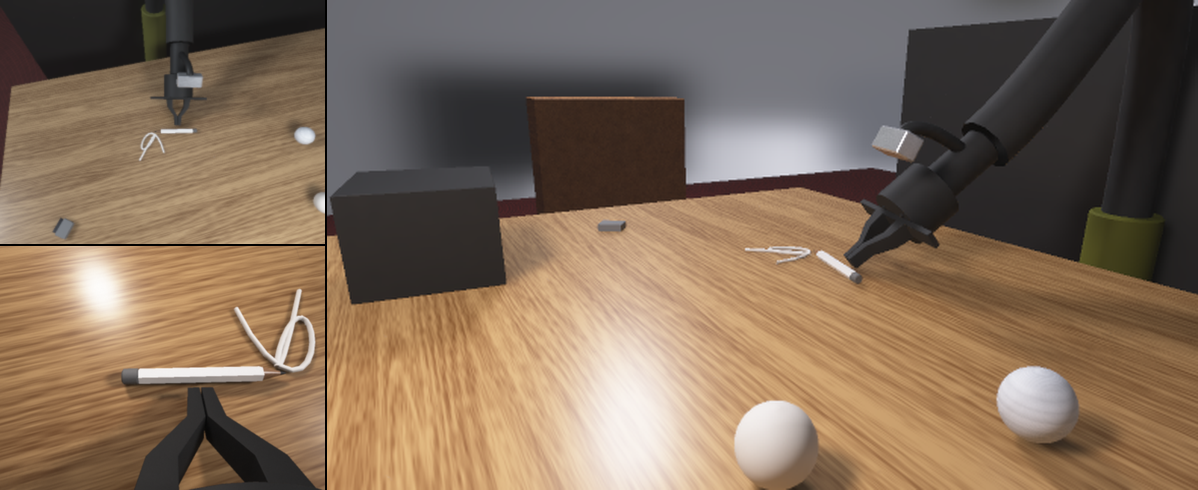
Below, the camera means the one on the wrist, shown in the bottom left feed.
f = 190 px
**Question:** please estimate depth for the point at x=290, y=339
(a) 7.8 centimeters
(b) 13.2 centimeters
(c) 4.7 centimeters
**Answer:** (b)

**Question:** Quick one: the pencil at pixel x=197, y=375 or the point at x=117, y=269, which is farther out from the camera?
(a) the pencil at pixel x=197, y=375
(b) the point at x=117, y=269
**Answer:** (b)

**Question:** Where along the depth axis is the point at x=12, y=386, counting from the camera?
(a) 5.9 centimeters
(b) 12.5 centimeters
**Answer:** (b)

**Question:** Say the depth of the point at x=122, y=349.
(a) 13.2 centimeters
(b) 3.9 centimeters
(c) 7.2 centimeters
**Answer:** (a)

